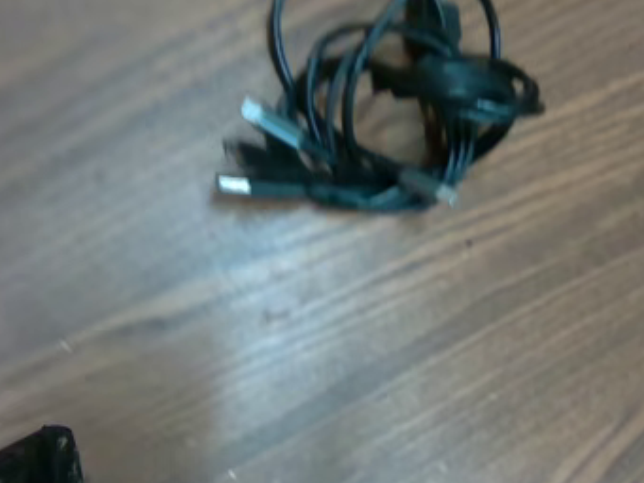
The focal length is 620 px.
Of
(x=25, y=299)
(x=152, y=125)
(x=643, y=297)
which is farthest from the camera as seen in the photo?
(x=643, y=297)

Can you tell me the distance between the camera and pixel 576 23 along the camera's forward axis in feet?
1.137

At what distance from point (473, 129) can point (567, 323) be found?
115mm

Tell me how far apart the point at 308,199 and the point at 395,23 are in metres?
0.094

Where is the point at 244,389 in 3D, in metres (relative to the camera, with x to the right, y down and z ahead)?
(-0.033, 0.066, 0.276)

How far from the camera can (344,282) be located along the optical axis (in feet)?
0.962

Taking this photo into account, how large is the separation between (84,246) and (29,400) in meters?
0.066

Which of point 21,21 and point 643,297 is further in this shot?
point 643,297

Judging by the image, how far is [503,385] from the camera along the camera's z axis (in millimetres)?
300

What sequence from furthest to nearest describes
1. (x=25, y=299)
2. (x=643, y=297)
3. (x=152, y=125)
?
(x=643, y=297) → (x=152, y=125) → (x=25, y=299)

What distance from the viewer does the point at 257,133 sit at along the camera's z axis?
11.72 inches

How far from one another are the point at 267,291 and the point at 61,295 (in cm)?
8.5

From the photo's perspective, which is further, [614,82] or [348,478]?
[614,82]

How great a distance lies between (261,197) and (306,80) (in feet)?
0.189

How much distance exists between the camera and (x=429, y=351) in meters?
0.296

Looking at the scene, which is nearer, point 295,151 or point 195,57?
point 295,151

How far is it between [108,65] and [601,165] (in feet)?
0.855

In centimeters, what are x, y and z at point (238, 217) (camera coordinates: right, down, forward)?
(-3.7, -1.1, 28.9)

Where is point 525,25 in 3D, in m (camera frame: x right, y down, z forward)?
(0.116, -0.123, 0.339)

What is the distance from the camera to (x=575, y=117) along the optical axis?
335mm

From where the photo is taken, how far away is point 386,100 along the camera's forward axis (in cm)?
31.3

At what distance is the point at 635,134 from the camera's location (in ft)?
1.120

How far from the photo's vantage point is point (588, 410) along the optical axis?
1.007ft
